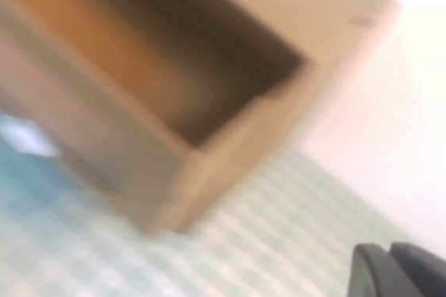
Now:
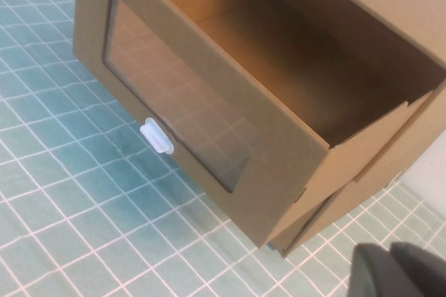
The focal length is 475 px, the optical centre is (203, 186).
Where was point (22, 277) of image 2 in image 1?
out of view
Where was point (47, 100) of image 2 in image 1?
out of view
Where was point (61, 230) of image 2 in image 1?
out of view
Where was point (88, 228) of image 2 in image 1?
out of view
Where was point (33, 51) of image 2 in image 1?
out of view
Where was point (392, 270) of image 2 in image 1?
on the gripper
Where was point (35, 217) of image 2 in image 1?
out of view
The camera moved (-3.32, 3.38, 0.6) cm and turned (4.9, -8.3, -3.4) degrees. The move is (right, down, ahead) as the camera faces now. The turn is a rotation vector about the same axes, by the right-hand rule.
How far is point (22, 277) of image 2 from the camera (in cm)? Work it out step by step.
In image 1: out of view, so can't triangulate
Depth ~ 44.1 cm
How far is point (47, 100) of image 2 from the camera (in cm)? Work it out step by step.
In image 1: out of view, so can't triangulate
Depth ~ 62.1 cm
